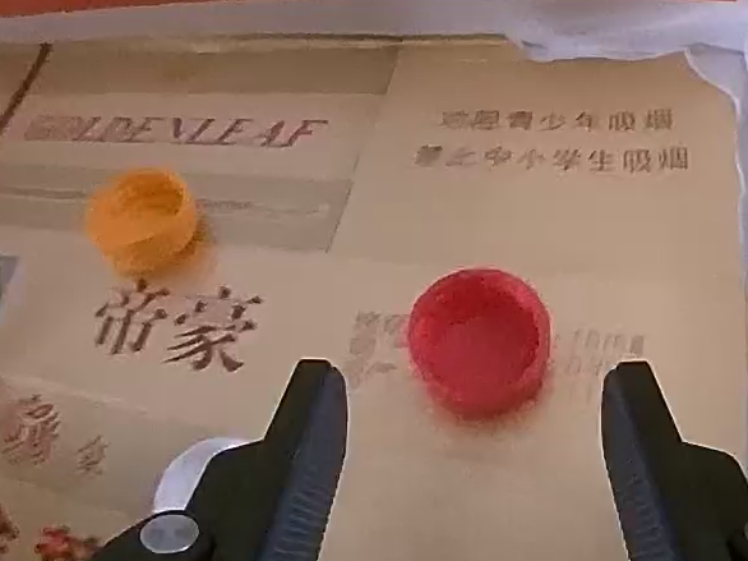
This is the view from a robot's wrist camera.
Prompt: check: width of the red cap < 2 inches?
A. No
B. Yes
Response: B

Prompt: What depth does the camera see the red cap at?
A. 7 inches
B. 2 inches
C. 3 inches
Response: A

